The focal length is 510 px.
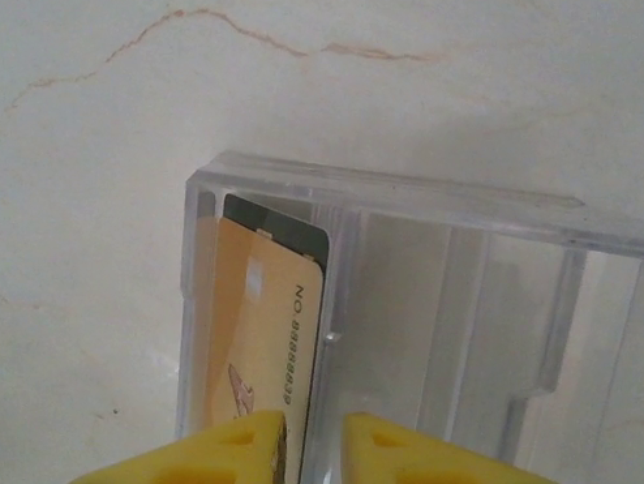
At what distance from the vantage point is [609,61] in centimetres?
11.6

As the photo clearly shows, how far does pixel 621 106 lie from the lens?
0.117 meters

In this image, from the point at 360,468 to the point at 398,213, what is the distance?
0.246 ft

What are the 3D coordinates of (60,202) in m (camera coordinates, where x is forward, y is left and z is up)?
(0.159, 0.082, 0.012)

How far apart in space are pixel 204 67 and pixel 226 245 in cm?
4.9

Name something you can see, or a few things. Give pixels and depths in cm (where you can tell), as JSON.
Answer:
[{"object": "tan card", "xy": [257, 330]}, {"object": "black card", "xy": [277, 228], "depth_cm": 11.8}, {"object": "clear case", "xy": [453, 211]}]

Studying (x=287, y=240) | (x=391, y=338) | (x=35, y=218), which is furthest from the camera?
(x=35, y=218)

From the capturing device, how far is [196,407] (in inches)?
6.16

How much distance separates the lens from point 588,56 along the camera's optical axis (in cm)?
11.7

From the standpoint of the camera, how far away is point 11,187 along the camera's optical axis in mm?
163

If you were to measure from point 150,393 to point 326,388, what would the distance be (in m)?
0.059

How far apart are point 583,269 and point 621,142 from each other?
0.030 metres

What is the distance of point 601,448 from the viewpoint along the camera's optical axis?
0.128 metres

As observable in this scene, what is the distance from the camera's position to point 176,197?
0.486 feet

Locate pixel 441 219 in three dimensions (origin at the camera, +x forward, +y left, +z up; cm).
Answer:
(13.0, -3.0, 0.6)

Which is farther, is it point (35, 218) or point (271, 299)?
point (35, 218)

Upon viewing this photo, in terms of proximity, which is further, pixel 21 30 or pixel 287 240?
pixel 21 30

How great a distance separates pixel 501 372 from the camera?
0.432 ft
